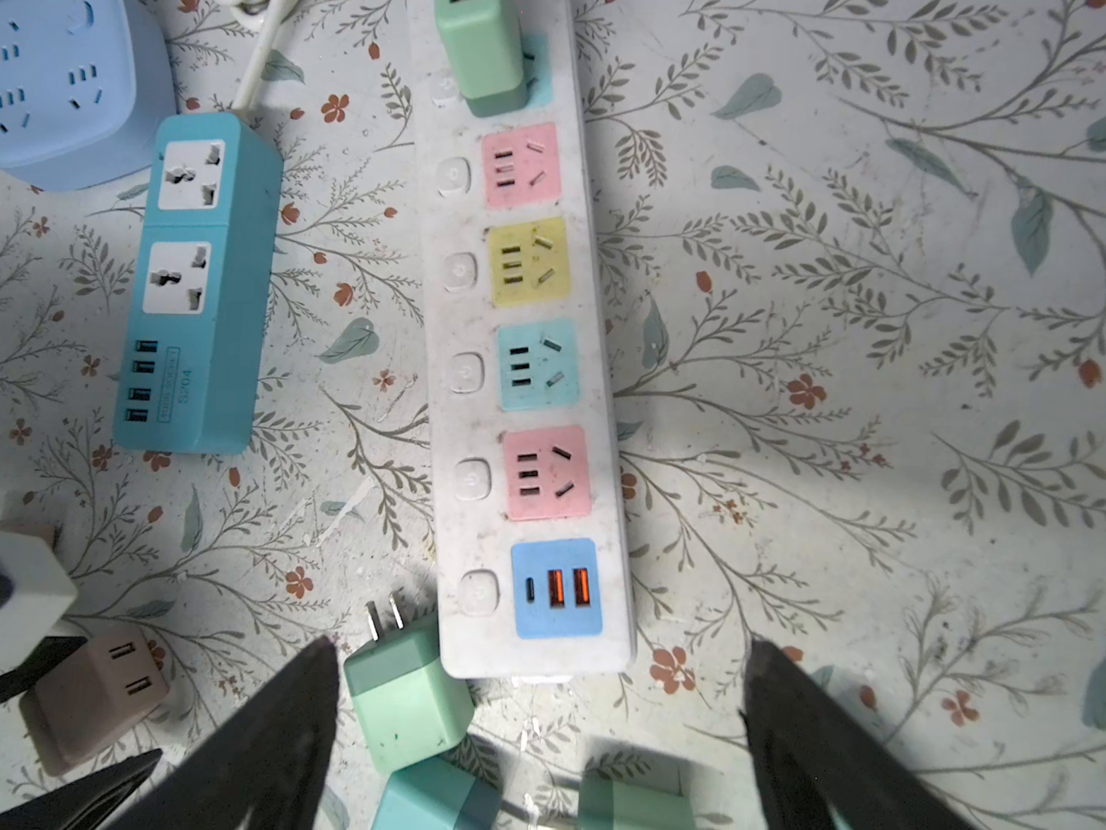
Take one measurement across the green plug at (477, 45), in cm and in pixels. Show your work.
Actual span ≈ 2.9 cm
Opposite edges: (446, 50), (521, 40)
Span in the image = √((521 − 446)² + (50 − 40)²) = 76 px
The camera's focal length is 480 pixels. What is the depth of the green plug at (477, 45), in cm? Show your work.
Depth = focal length × actual span ÷ span in the image = 480 × 2.9 ÷ 76 = 18.3 cm
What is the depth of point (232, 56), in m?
0.279
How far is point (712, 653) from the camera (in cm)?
20.2
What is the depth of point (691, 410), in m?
0.215
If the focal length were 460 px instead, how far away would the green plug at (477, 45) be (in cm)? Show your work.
Depth = focal length × actual span ÷ span in the image = 460 × 2.9 ÷ 76 = 17.6 cm
